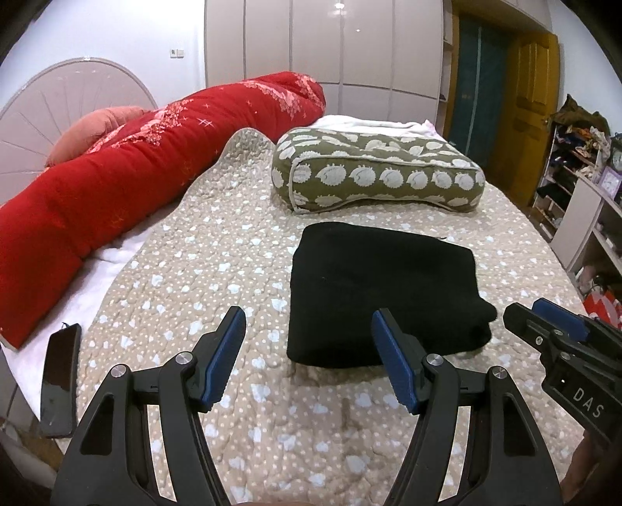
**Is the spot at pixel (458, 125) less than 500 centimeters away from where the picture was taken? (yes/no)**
yes

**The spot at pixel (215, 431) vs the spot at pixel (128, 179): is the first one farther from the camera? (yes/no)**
no

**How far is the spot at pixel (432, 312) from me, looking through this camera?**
approximately 18.1 centimeters

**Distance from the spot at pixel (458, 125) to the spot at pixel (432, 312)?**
approximately 322.1 centimeters

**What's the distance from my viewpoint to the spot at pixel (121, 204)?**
approximately 30.5 centimeters

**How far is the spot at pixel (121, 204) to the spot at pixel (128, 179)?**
approximately 4.4 centimeters

